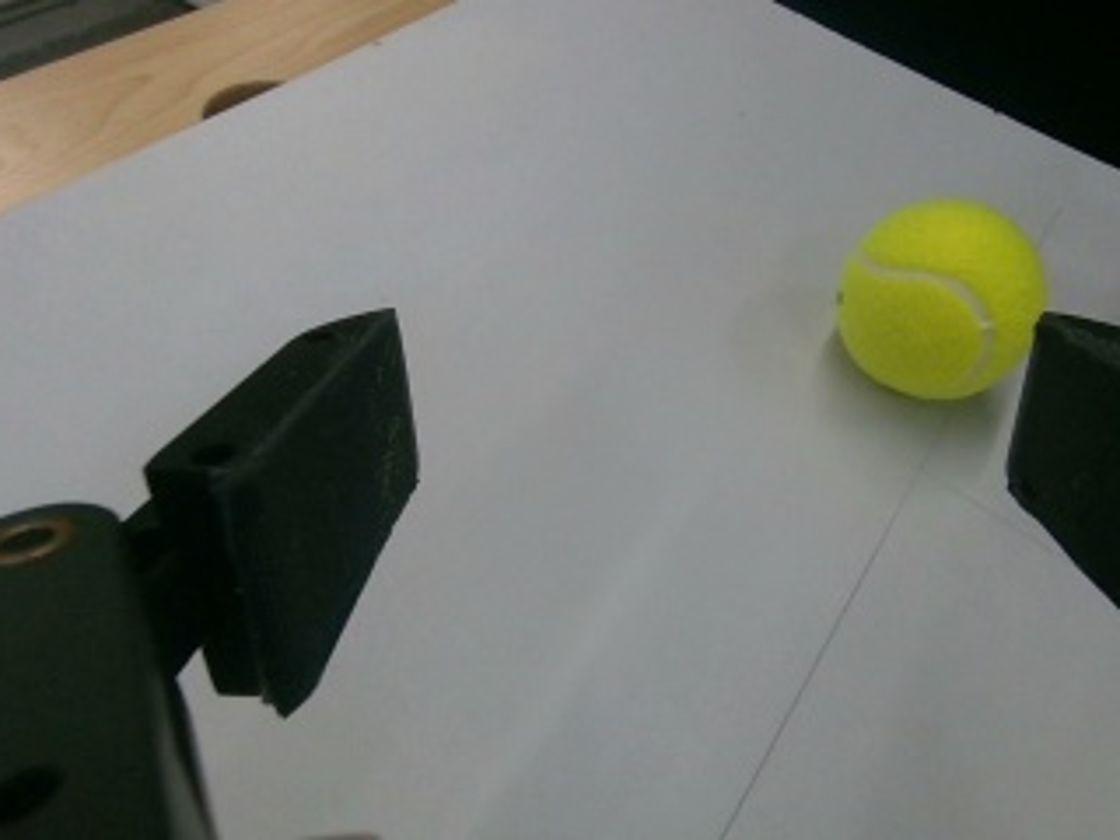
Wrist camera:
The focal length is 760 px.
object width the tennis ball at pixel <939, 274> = 6.2 cm
